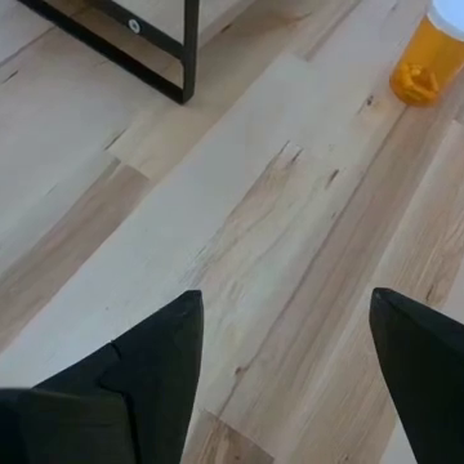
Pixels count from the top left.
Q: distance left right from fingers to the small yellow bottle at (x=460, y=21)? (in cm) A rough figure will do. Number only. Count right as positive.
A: 12
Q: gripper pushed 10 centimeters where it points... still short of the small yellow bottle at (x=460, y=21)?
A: Yes
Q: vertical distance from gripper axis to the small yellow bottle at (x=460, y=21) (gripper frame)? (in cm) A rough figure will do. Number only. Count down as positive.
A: -9
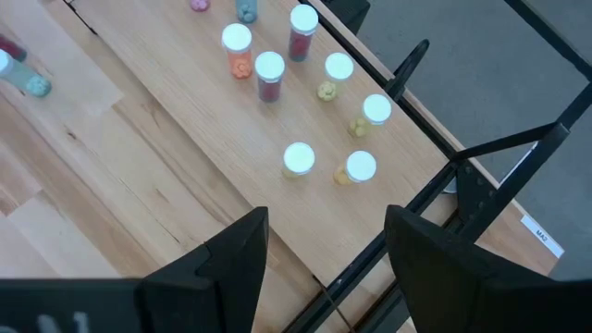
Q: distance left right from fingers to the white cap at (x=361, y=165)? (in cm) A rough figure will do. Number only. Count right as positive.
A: 4
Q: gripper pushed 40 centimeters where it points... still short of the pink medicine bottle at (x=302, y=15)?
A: No
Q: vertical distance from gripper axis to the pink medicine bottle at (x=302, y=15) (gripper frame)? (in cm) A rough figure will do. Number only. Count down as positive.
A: -9
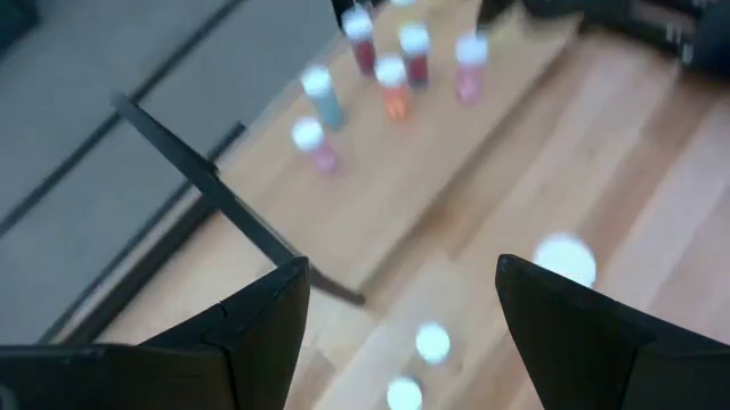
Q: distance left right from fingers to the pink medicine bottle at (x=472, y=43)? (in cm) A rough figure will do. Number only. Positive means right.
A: 8
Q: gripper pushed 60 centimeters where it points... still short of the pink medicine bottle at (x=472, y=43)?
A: No
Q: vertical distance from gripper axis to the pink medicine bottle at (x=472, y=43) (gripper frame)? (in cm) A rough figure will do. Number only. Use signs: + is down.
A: -8
